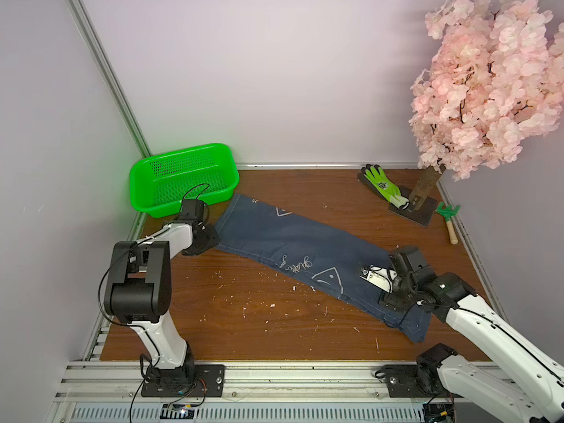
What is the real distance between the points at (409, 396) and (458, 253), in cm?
47.7
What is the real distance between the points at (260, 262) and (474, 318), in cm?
59.3
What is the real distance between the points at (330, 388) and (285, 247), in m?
0.400
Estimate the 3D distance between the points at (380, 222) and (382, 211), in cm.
5.9
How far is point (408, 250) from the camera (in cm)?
62.0
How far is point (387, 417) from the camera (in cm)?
70.6
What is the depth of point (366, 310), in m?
0.854
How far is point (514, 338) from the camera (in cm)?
46.8
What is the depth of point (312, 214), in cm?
107.1
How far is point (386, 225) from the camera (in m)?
1.052
